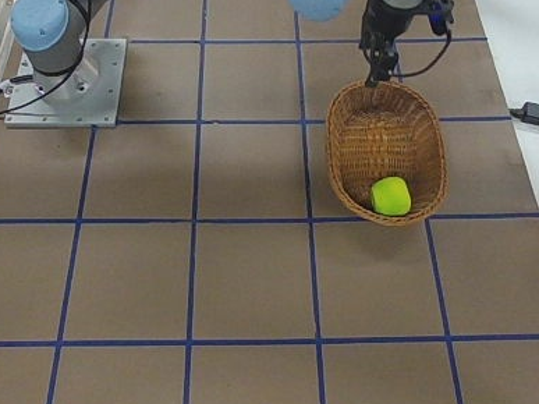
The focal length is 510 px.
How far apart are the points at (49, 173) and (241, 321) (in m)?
0.522
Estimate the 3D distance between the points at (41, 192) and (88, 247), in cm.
16.9
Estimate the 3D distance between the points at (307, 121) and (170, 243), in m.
0.411
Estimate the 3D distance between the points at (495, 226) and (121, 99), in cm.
86.5
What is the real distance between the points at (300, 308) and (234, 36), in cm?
68.9
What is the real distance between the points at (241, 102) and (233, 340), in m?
0.531
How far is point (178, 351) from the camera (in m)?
0.938
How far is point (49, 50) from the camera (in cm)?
105.1
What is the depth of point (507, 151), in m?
1.137
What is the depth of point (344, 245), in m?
1.034
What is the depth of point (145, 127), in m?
1.178
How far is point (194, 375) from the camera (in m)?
0.920
